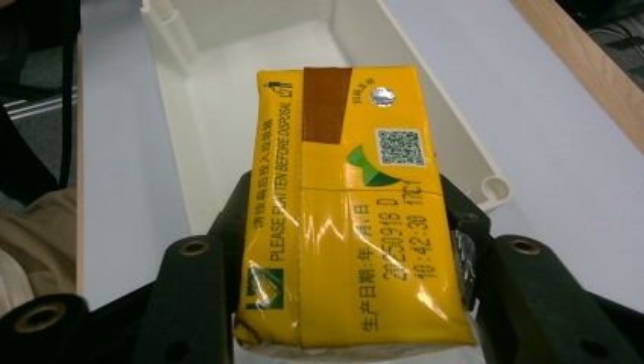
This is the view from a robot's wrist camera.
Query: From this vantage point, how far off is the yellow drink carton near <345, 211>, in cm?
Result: 7 centimetres
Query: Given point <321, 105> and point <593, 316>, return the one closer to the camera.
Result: Point <593, 316>
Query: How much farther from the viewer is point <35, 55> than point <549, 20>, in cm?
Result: 87 centimetres
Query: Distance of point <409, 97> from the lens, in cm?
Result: 9 centimetres
